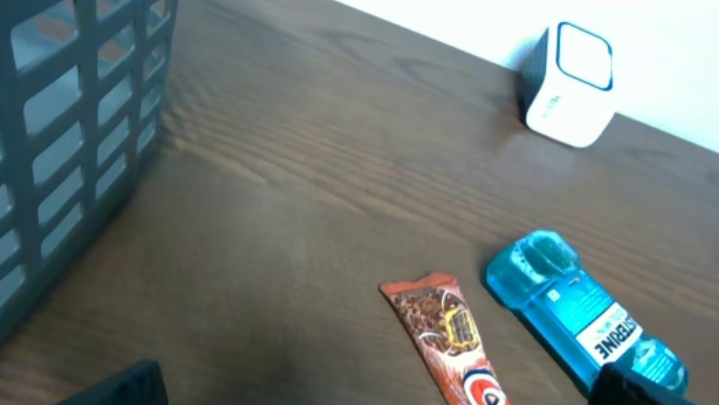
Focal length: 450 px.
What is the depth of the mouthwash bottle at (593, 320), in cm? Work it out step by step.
True span ≈ 5.4 cm
Opposite edges: (556, 356), (614, 301)
Span in pixels = √((614 − 556)² + (356 − 301)²) = 80 px
Depth = focal length × true span ÷ span in pixels = 450 × 5.4 ÷ 80 = 30.4 cm
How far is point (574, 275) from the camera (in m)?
0.30
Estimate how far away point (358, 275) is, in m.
0.29
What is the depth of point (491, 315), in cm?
30.2
